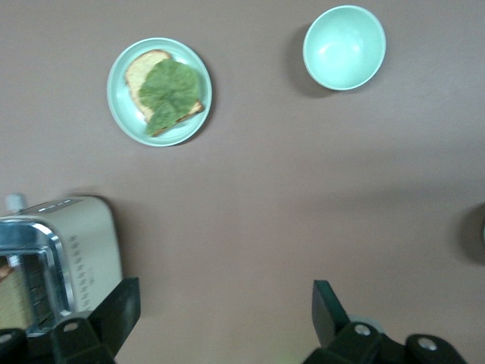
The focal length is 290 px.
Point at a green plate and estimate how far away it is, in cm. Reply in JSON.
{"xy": [126, 115], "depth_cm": 57.7}
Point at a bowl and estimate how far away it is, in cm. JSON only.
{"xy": [344, 43], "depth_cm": 53.3}
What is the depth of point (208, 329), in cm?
66.4
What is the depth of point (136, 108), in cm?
57.4
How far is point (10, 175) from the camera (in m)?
0.628
